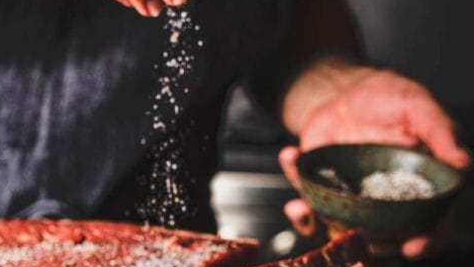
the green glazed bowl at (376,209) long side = 10.0 cm.
